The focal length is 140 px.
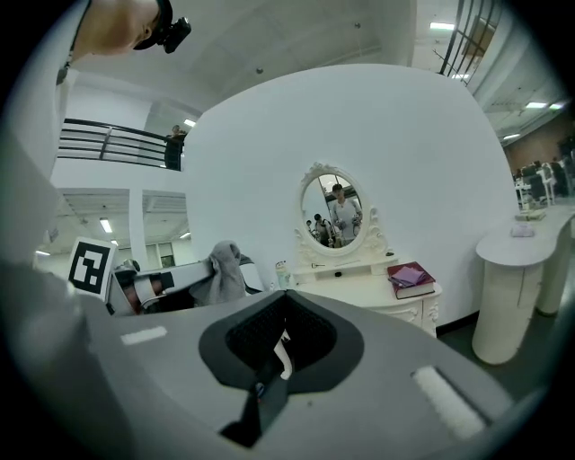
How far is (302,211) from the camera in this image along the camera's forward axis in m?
1.097

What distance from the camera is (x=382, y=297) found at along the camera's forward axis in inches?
20.64

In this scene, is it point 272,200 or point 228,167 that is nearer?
point 272,200

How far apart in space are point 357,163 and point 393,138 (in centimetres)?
34.9

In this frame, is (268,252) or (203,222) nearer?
(268,252)

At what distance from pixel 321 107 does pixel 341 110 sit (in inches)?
7.57

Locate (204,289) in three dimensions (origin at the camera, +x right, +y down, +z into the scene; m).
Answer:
(-0.120, 0.092, 0.167)

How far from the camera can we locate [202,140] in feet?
6.005

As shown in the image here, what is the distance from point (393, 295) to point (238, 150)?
182.8 centimetres

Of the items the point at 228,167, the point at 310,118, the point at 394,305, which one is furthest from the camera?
the point at 228,167

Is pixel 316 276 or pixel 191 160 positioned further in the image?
pixel 191 160

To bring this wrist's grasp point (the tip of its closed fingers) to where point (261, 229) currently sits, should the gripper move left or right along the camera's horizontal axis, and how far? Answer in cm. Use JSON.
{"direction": "left", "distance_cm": 23.7}

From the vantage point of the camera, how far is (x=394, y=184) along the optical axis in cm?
75.9

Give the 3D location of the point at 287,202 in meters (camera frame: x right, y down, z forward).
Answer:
(0.001, -0.195, 1.124)

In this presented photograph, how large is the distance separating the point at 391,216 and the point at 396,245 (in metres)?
0.206

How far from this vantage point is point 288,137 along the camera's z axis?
109.7cm

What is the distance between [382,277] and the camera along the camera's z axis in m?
0.702

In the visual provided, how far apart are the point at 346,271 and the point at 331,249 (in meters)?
0.197

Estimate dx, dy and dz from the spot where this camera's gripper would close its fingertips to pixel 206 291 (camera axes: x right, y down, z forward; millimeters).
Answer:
(-111, 42, 60)

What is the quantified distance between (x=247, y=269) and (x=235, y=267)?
0.929 meters

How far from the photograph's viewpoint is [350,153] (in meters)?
0.877

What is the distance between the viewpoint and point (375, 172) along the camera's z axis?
0.814m

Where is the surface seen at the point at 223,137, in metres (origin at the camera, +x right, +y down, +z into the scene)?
(-0.869, -1.185, 1.539)

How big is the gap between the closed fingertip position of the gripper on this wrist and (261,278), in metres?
1.300

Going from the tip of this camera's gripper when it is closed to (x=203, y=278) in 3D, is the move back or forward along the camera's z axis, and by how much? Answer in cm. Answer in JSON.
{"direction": "forward", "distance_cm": 5.8}

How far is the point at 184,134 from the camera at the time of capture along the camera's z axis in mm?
2315

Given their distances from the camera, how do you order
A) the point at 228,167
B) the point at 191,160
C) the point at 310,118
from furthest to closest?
the point at 191,160
the point at 228,167
the point at 310,118
